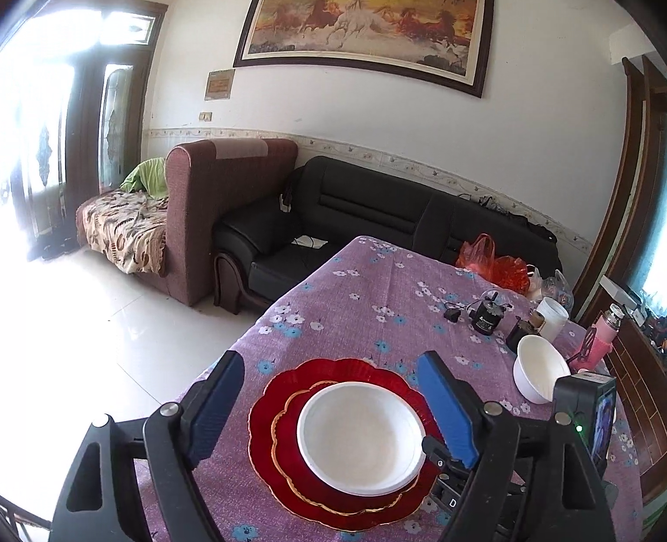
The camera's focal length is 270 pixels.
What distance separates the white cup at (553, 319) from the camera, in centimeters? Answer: 42.7 centimeters
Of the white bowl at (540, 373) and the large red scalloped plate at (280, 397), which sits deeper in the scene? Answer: The white bowl
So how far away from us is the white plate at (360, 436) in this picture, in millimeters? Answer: 231 millimeters
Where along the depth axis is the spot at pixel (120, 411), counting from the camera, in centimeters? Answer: 74.7 centimeters
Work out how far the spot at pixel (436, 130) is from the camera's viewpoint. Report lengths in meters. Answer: 1.470 meters
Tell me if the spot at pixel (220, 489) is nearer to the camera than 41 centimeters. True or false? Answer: True
